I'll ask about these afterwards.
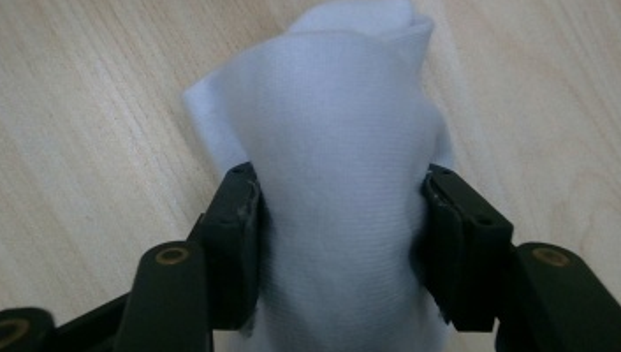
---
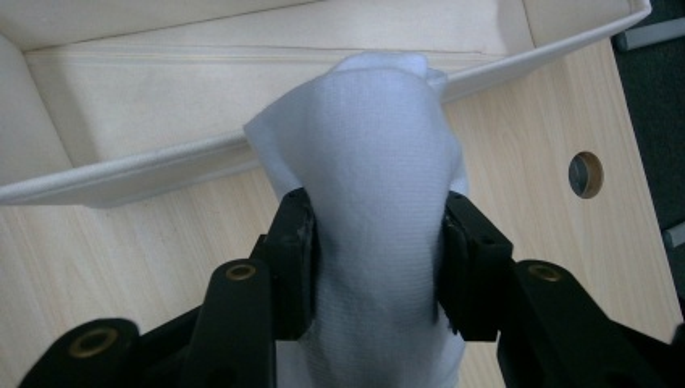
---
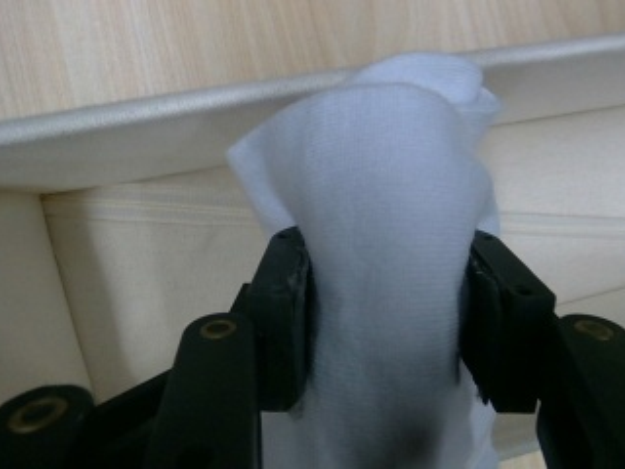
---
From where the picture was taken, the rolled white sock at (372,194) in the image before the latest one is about 3.2 in away.
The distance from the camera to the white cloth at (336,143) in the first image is 3.2 in.
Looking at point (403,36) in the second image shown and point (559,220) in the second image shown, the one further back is point (559,220) in the second image shown.
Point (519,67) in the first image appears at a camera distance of 4.8 in.
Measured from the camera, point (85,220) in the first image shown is 4.2 in away.
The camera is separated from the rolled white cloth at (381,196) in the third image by 3.2 in.
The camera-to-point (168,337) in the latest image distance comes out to 7.7 in.
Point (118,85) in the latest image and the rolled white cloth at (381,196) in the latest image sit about 6.3 in from each other.
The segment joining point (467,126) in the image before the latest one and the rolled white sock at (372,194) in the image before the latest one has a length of 10.5 in.
